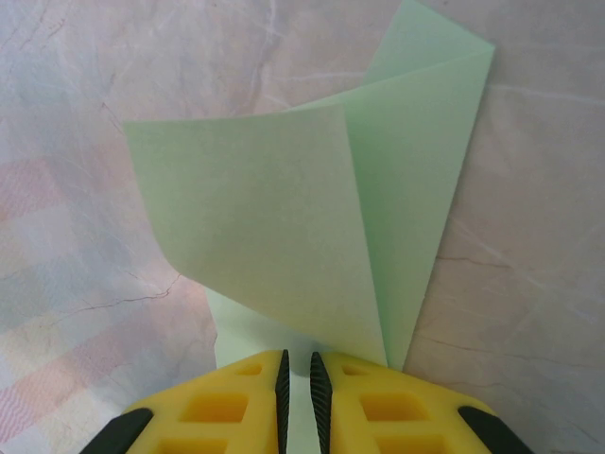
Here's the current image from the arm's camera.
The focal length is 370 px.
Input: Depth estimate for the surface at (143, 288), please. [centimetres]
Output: about 12.6 cm
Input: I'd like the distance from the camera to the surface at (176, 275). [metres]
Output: about 0.113 m
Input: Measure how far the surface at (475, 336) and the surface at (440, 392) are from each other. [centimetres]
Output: about 1.2 cm
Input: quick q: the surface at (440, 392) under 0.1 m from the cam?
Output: yes
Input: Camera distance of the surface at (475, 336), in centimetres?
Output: about 6.7 cm
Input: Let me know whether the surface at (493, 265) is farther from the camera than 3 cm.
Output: yes
